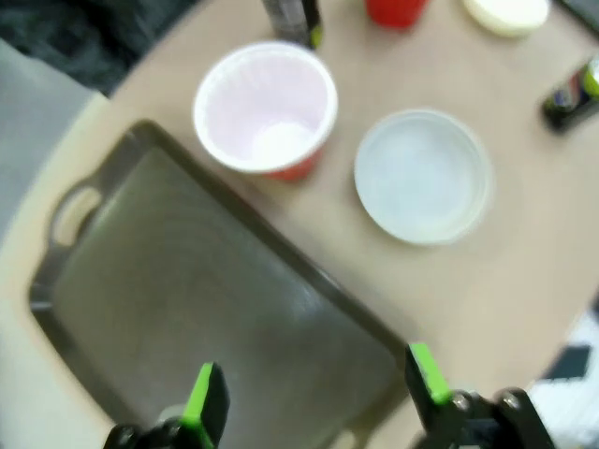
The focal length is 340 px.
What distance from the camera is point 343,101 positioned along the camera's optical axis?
1.076 feet

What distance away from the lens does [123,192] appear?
0.328m

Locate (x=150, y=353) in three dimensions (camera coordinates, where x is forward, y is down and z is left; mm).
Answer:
(310, 123, 144)

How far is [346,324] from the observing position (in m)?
0.310

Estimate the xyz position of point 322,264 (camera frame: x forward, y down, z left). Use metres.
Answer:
(0.316, 0.030, -0.028)

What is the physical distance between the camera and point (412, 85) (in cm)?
32.7

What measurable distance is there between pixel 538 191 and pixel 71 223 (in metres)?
0.532

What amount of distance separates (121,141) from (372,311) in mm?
317

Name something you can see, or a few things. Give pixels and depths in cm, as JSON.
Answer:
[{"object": "tray", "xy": [207, 309], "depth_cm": 31.4}, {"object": "grey bowl", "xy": [422, 176], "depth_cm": 31.9}, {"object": "red cup", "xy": [267, 108], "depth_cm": 30.9}]

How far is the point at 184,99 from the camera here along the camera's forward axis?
0.335m

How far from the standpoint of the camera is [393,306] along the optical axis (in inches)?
12.25

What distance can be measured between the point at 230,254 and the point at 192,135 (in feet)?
0.427

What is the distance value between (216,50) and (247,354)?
32.5 cm

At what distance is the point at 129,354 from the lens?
31.0 centimetres

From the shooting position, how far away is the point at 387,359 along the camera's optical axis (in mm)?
306
